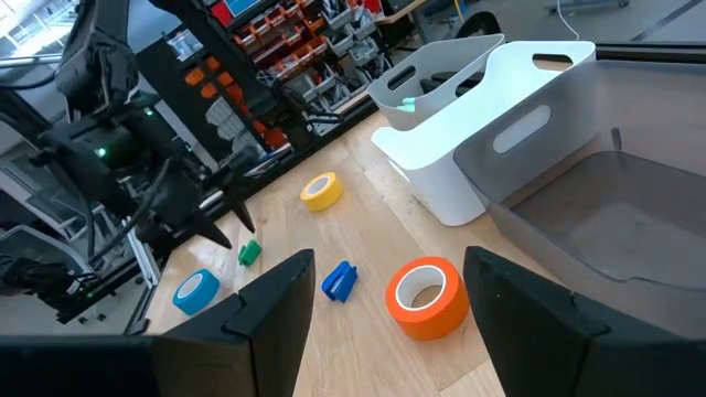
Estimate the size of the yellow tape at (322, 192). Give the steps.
Physical size ≈ 6.1 cm
Opposite edges: (304, 204), (339, 181)
Size in the image = √((339 - 304)² + (204 - 181)²) = 42 px
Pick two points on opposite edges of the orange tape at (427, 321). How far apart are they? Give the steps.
Physical size ≈ 6.4 cm
Opposite edges: (405, 265), (449, 331)
Size in the image = √((449 - 405)² + (331 - 265)²) = 79 px
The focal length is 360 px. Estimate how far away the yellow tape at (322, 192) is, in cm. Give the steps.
Distance = focal length × physical size / size in the image = 360 × 6.1 / 42 = 52.3 cm
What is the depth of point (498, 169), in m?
0.307
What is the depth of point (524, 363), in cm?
7.5
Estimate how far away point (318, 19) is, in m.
2.141
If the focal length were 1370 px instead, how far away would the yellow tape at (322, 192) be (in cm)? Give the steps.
Distance = focal length × physical size / size in the image = 1370 × 6.1 / 42 = 199.0 cm
